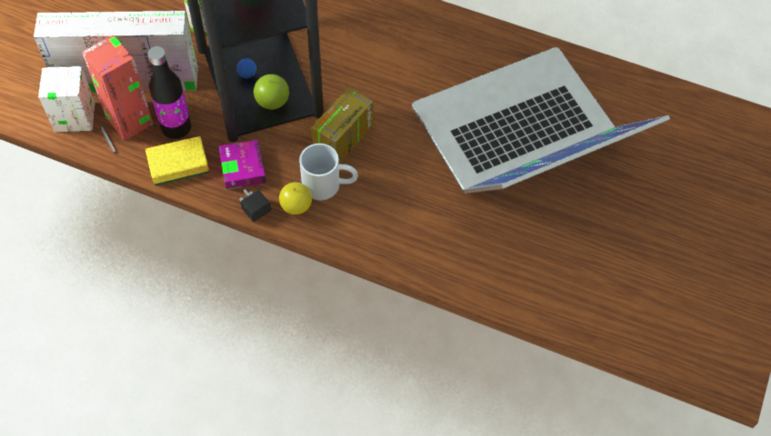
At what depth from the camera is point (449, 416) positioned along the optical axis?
2.461m

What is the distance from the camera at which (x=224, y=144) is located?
2.083 metres

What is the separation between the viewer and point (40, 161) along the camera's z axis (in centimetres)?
279.5

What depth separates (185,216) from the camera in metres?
2.718

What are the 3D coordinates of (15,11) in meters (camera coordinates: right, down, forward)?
(-0.785, -0.439, 2.245)

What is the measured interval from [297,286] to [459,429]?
53.3 cm

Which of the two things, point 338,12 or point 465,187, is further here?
point 338,12

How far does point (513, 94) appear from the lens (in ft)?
7.027

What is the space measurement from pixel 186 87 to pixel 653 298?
3.287ft

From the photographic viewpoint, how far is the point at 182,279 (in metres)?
2.628

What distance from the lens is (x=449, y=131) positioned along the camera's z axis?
2.094m

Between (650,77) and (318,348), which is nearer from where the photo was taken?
(650,77)

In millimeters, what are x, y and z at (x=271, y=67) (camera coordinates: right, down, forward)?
(-235, -309, 2174)

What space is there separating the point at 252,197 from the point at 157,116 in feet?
0.834

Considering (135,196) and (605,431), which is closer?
(605,431)

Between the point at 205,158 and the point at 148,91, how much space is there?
0.742 feet

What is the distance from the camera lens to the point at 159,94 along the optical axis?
196.4cm
